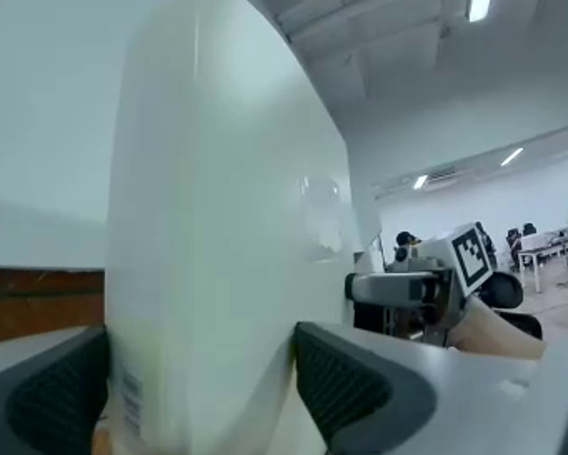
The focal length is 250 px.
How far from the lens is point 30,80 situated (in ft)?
0.395

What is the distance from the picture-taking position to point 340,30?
188.8 centimetres

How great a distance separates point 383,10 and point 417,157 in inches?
64.13

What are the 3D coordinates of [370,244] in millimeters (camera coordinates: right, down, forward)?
(964, 188, 2864)

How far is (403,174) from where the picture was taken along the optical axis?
2.883 m

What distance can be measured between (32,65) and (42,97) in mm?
32

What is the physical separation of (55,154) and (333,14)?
1976 mm

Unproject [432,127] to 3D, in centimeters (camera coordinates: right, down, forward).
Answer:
(179.9, -112.2, 280.4)

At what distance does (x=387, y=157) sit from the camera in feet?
9.676

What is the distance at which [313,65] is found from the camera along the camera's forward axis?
2247mm

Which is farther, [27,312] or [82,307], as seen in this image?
[82,307]

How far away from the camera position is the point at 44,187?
5.88 inches

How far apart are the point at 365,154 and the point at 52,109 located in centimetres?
319.4

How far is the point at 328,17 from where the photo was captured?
1449mm

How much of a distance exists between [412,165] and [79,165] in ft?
10.642

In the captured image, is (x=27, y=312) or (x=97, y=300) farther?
(x=97, y=300)

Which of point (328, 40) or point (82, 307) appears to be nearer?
point (82, 307)

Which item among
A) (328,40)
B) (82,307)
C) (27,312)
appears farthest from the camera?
(328,40)

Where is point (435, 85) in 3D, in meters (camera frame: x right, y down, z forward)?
(1.949, -1.654, 2.771)

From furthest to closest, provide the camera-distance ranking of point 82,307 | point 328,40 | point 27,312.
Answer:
point 328,40 > point 82,307 > point 27,312

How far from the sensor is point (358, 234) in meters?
2.899

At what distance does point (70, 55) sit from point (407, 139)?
10.935 ft

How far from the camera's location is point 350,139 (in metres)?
3.075
